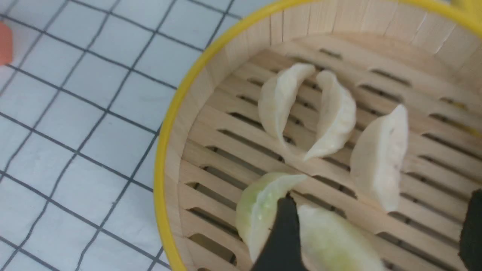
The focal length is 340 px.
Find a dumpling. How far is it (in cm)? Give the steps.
Pixel: (379, 151)
Edges: (352, 151), (402, 159)
Apparent size = √((402 − 352)² + (159 − 151)²) = 51 px
Real size ≈ 3.0 cm
Depth = focal length × real size / apparent size = 340 × 3.0 / 51 = 20.0 cm
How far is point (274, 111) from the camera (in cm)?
21.5
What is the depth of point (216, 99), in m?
0.238
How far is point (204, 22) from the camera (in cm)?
29.2
